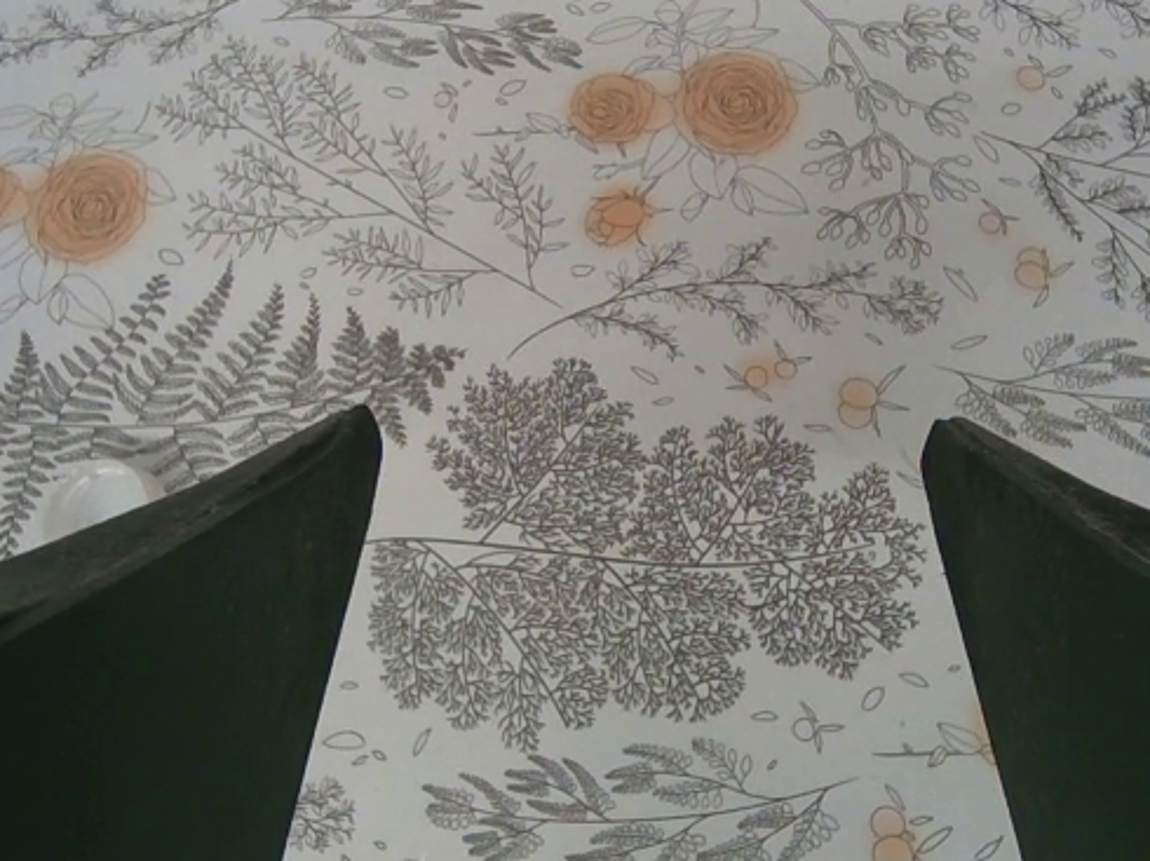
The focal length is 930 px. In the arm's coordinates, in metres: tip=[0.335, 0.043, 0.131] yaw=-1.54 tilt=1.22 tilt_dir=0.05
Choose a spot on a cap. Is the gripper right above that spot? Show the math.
Cap: pixel (97, 496)
Spot straight below the gripper: (674, 527)
Error right in the image ≈ -0.165 m
Error up in the image ≈ 0.008 m
Image right, in the arm's axes = (cos(yaw), sin(yaw)) = (cos(-1.54), sin(-1.54)) = (0.031, -1.000)
Image up, in the arm's axes = (-sin(yaw), cos(yaw)) = (1.000, 0.031)
Move = error right * image right + error up * image up = -0.165 * (0.031, -1.000) + 0.008 * (1.000, 0.031) = (0.003, 0.165) m
Target = tip + move = (0.335, 0.043) + (0.003, 0.165) = (0.338, 0.208) m
Length of the move = sqrt(0.003^2 + 0.165^2) = 0.165 m
Lined up (within 0.02 m)? 0.165 >= 0.02, so no
